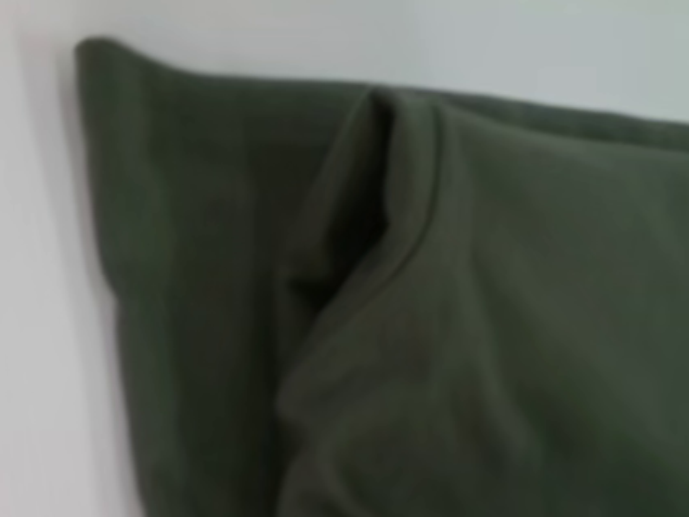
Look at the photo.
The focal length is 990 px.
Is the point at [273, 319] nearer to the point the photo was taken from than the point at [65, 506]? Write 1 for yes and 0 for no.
0

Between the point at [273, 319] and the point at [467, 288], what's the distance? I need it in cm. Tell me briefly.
They're about 6.1 cm apart.

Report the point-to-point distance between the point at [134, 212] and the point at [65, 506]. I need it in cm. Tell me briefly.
They're about 7.3 cm apart.

